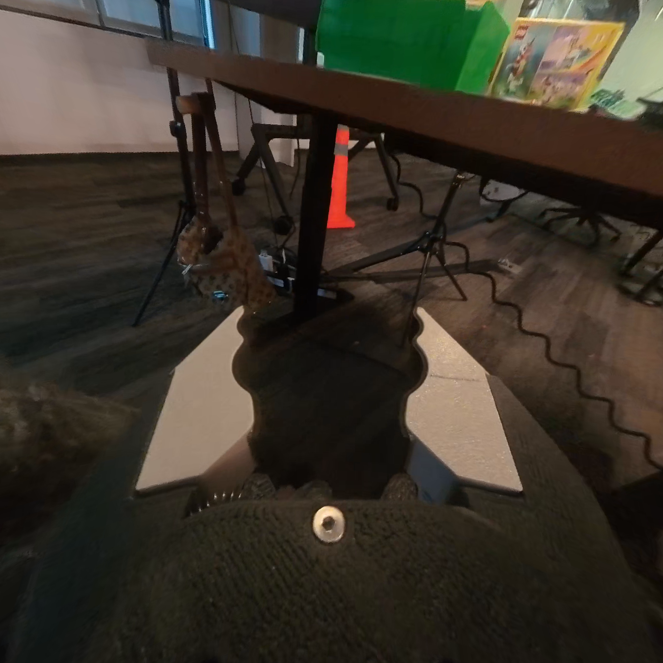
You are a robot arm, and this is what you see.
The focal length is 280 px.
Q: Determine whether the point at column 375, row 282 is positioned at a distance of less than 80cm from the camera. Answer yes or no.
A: No.
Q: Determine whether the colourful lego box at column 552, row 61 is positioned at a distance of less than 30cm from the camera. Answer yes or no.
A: No.
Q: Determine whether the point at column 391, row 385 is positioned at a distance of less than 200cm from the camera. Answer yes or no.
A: Yes.
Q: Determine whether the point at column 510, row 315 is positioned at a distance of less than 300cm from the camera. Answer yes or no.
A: Yes.
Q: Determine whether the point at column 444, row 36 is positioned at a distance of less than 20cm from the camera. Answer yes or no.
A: No.
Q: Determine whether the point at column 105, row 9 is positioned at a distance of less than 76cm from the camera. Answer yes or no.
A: No.
